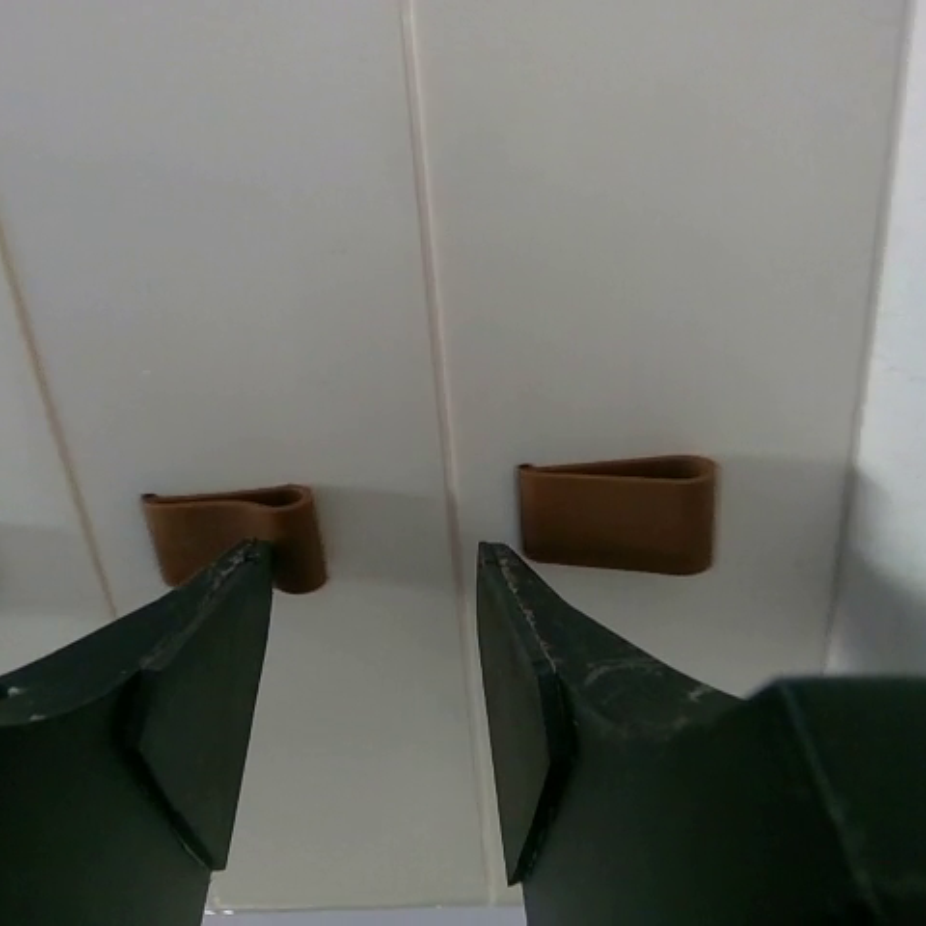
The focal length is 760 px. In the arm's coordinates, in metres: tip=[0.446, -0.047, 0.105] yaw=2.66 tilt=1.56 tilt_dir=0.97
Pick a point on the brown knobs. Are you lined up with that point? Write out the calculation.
Brown knobs: pixel (620, 516)
Going straight down, the gripper lands at: (371, 555)
Offset right in the image ≈ -0.008 m (measured in the arm's xy plane; from this camera angle, the point appears right of the landing spot)
Offset up in the image ≈ -0.001 m
Image right, in the arm's axes = (cos(yaw), sin(yaw)) = (cos(2.66), sin(2.66)) = (-0.886, 0.463)
Image up, in the arm's axes = (-sin(yaw), cos(yaw)) = (-0.463, -0.886)
Move = offset right × image right + offset up × image up = -0.008 × (-0.886, 0.463) + (-0.001) × (-0.463, -0.886) = (0.008, -0.003) m
Target = tip + move = (0.446, -0.047) + (0.008, -0.003) = (0.454, -0.050) m
Length of the move = √(0.008² + (-0.003)²) = 0.009 m
Lined up (within 0.02 m)? 0.009 < 0.02, so yes
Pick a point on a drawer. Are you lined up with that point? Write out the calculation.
Drawer: pixel (645, 290)
Going straight down, the gripper lands at: (371, 555)
Offset right in the image ≈ -0.043 m (measured in the arm's xy plane; from this camera angle, the point appears right of the landing spot)
Offset up in the image ≈ -0.020 m (measured in the arm's xy plane; from this camera angle, the point appears above the landing spot)
Image right, in the arm's axes = (cos(yaw), sin(yaw)) = (cos(2.66), sin(2.66)) = (-0.886, 0.463)
Image up, in the arm's axes = (-sin(yaw), cos(yaw)) = (-0.463, -0.886)
Move = offset right × image right + offset up × image up = -0.043 × (-0.886, 0.463) + (-0.020) × (-0.463, -0.886) = (0.047, -0.002) m
Target = tip + move = (0.446, -0.047) + (0.047, -0.002) = (0.493, -0.049) m
Length of the move = √(0.047² + (-0.002)²) = 0.047 m
Lined up (within 0.02 m)? 0.047 ≥ 0.02, so no
